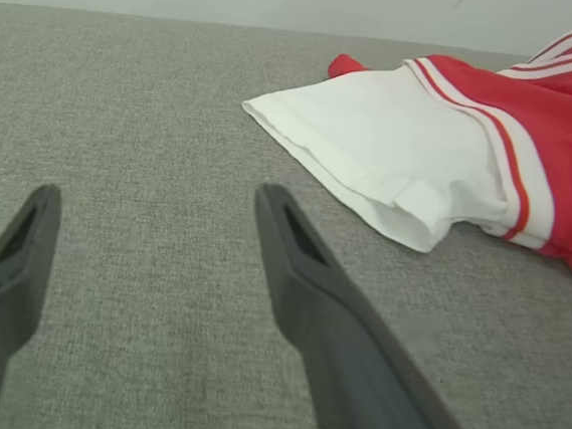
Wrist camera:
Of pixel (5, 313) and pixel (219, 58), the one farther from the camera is pixel (219, 58).
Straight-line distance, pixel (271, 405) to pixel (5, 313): 10.7 centimetres.
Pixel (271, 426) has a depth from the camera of 15.6 centimetres.
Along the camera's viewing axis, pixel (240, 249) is 19.9 centimetres out.
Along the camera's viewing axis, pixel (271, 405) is 16.0 centimetres out.
